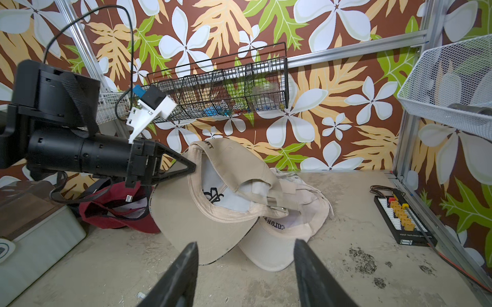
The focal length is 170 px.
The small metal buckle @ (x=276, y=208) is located 25.5 centimetres from the end effector's fingertips.
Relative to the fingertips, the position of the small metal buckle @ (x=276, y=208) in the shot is higher.
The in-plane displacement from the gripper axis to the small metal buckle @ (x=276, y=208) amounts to 6.0 centimetres to the right and 15.2 centimetres down.
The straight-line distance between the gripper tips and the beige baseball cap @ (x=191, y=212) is 25.2 centimetres.
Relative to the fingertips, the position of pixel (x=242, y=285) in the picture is lower.
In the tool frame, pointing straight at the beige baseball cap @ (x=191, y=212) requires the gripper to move down.
